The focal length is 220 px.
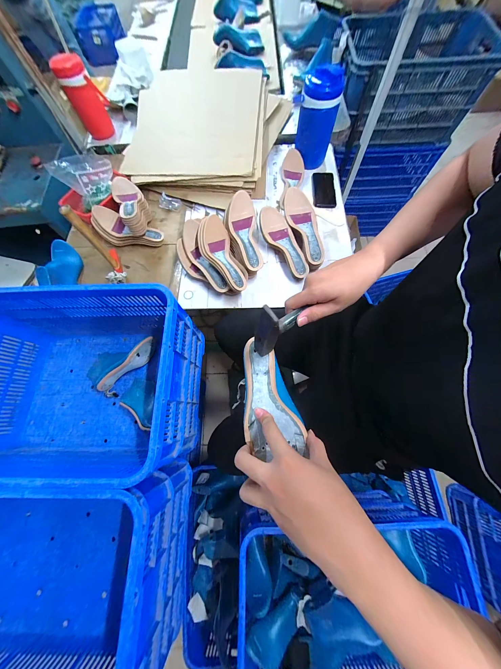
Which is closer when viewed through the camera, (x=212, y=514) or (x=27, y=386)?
(x=27, y=386)

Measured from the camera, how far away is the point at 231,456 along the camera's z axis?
704 mm

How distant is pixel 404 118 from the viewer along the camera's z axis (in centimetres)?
104.4

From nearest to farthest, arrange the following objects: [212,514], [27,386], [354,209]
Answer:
[27,386] → [212,514] → [354,209]

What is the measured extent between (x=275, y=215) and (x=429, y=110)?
107.8 cm

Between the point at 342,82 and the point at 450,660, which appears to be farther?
the point at 342,82

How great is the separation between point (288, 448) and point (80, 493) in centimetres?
40.0

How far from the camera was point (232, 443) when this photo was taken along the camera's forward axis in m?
0.73

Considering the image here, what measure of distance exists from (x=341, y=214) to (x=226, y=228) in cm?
42.7

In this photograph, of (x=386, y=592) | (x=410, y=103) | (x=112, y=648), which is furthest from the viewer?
(x=410, y=103)

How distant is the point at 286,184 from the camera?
0.83m

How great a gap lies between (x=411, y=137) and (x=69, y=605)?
2.23m

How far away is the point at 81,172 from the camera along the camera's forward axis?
675 mm

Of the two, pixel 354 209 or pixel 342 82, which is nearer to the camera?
pixel 342 82

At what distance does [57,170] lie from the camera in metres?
0.66

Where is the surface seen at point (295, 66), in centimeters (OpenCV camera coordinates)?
(23.2, -137.7, 111.8)

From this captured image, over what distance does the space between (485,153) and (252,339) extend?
443 millimetres

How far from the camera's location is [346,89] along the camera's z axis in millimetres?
944

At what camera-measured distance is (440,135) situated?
43.81 inches

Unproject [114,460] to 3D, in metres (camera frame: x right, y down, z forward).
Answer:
(-0.338, 0.313, 0.541)

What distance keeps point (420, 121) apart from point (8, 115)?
1790mm

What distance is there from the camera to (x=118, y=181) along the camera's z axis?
78.0cm

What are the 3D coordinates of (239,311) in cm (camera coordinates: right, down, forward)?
(-3.4, -7.0, 66.8)
